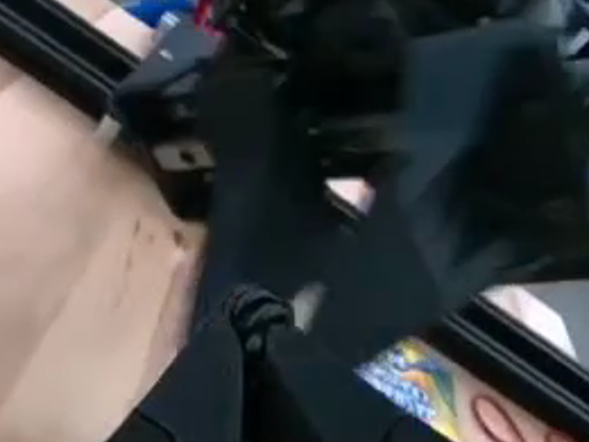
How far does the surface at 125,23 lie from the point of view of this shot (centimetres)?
About 54.9 cm.

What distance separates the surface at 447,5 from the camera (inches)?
About 7.5 in.

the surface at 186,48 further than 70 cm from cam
No.

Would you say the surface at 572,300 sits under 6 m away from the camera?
Yes.

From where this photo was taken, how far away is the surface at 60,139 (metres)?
About 0.394 m.

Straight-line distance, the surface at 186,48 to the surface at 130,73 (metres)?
About 0.075 m.

